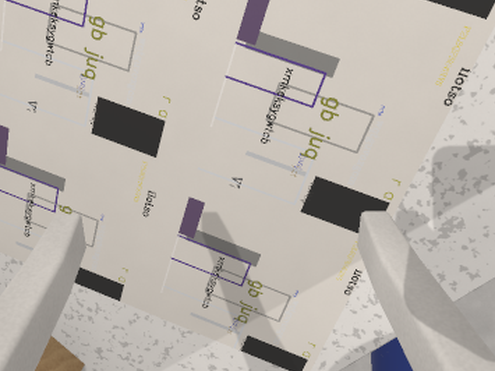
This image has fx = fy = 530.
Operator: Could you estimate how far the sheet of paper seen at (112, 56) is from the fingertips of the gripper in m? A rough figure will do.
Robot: 0.11 m
